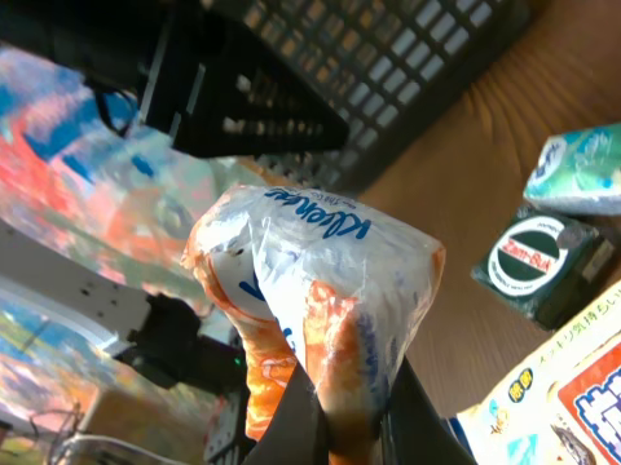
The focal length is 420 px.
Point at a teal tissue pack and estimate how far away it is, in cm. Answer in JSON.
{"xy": [598, 175], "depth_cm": 24.2}
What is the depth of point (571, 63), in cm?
36.1
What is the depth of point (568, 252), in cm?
24.0
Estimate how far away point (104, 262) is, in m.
1.20
